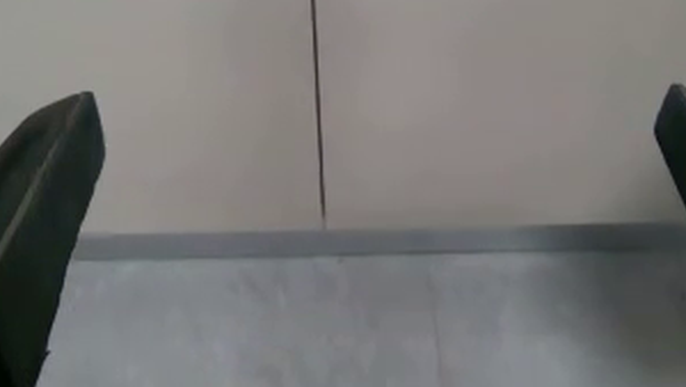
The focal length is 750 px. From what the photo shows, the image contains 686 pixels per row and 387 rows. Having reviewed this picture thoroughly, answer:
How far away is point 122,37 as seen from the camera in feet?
2.142

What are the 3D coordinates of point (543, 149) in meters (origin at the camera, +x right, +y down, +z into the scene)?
(0.204, -0.045, 0.771)

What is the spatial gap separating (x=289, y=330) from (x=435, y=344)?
17.5 centimetres

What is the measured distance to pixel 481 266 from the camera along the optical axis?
0.972 m

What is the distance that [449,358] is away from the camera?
2.945 ft

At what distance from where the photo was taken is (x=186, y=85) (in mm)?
696

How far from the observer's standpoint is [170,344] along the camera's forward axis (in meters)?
0.902

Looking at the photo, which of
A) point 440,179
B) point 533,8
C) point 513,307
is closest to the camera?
point 533,8

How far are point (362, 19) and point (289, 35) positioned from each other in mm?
66

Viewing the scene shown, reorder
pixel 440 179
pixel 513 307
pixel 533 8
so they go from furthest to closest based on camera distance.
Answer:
pixel 513 307 > pixel 440 179 > pixel 533 8

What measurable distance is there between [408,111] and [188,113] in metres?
0.212

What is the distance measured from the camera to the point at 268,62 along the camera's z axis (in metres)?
0.680

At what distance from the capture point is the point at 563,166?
788mm

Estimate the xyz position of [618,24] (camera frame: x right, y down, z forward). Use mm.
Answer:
(244, -150, 661)

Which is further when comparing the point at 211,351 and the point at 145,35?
the point at 211,351

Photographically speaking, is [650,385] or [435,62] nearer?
[435,62]

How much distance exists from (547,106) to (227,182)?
13.18 inches

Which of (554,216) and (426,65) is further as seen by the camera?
(554,216)

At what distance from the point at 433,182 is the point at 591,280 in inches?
11.80

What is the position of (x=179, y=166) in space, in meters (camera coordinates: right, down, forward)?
(-0.169, -0.029, 0.773)

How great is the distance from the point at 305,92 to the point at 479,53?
16.5 centimetres

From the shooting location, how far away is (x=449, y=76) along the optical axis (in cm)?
70.0

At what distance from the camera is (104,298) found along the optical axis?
0.938 metres
